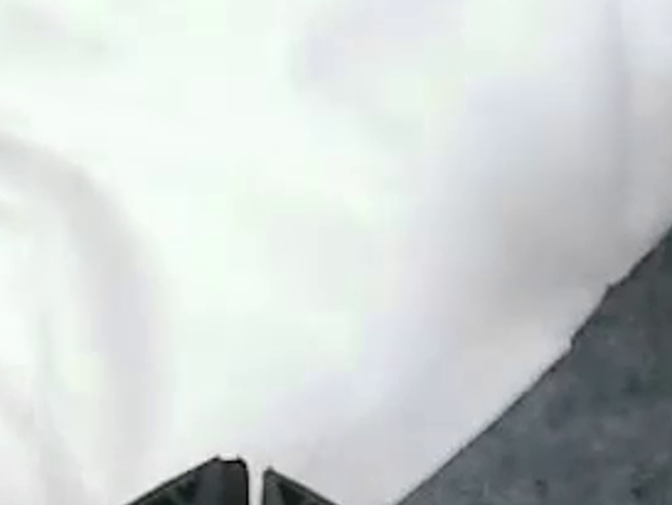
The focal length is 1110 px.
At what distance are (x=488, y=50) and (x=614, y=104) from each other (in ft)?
0.076

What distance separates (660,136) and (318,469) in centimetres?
8.7

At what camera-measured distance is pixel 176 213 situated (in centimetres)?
19.5

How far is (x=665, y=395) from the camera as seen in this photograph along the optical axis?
0.728 feet

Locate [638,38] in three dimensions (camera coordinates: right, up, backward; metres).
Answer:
(0.050, 0.036, -0.188)

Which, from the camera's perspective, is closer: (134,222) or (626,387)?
(134,222)

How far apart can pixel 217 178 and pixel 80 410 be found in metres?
0.051

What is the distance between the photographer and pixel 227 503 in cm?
12.5

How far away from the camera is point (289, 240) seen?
7.69 inches

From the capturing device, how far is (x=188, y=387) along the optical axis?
0.660 feet

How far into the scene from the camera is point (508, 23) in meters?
0.188

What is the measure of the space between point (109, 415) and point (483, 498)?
78 millimetres

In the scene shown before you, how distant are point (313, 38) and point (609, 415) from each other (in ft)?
0.316

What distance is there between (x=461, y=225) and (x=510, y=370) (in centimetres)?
3.3

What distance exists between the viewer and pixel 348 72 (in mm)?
190

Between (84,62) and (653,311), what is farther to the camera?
(653,311)

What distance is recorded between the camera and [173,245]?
0.196m

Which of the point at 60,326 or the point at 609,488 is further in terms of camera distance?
the point at 609,488

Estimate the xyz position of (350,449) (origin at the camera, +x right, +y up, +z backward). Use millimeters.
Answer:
(3, -38, -212)

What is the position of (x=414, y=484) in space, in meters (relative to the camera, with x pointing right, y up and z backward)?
(0.016, -0.046, -0.220)

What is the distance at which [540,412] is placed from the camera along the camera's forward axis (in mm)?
222
